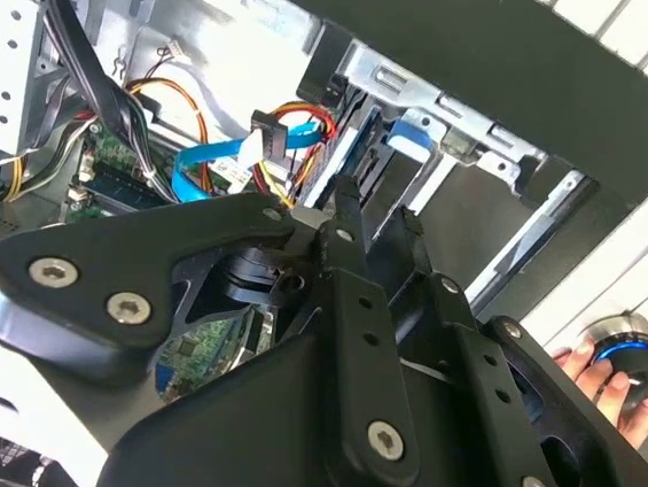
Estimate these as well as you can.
For this image, is the camera closer to the surface at [317, 355] or not, when compared with the blue carrier @ [415, 136]?

yes

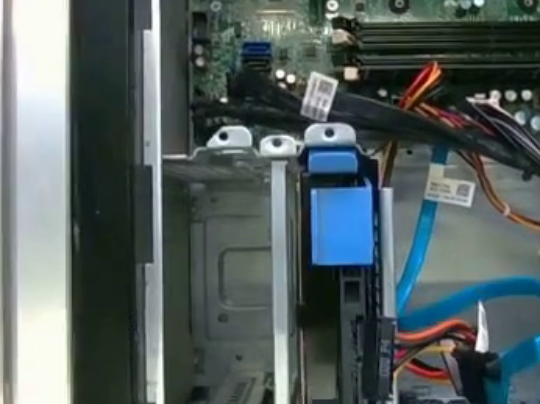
For this image, is the camera closer to the disk @ [339, 230] or not, when compared with the surface at [244, 60]?

yes

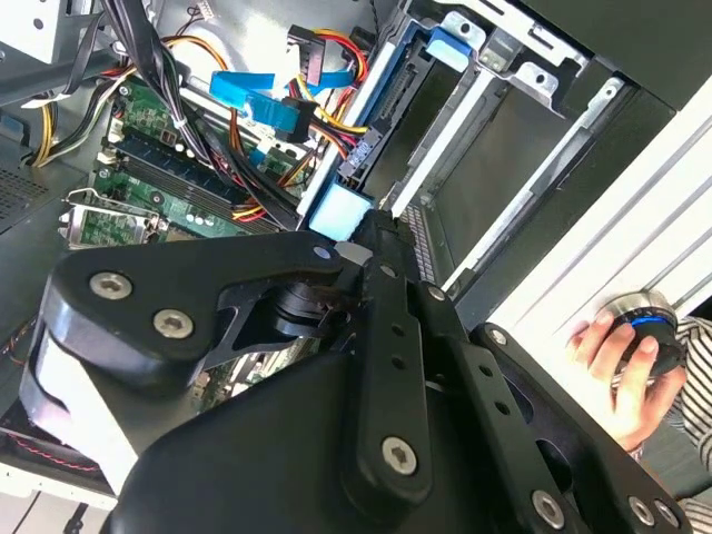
For this image, is the camera closer to the carrier @ [339, 207] or not, when compared with the cage @ [523, 121]?

yes

